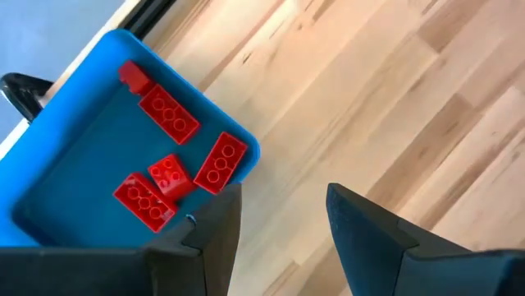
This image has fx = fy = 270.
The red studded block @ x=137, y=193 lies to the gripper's left.
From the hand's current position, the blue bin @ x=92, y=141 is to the left.
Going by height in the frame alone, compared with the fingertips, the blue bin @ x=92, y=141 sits higher.
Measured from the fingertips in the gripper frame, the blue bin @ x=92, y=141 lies 21.4 centimetres left, 4.0 centimetres down and 19.9 centimetres forward.
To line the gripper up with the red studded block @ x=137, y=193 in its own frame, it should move 15.1 centimetres left and 8.9 centimetres down.
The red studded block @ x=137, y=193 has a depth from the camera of 29.3 centimetres.
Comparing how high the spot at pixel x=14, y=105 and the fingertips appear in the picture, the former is higher.
